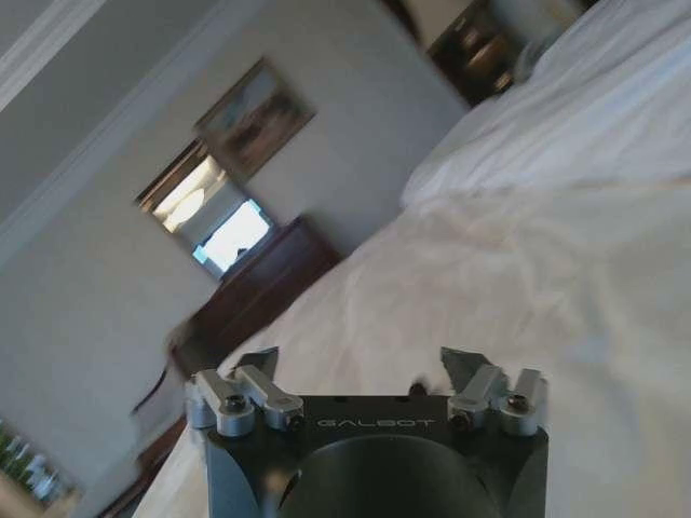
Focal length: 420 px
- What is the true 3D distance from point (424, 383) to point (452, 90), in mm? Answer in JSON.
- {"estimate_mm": 3431}
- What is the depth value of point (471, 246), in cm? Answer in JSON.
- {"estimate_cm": 65.9}
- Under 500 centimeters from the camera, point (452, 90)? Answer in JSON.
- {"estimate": true}
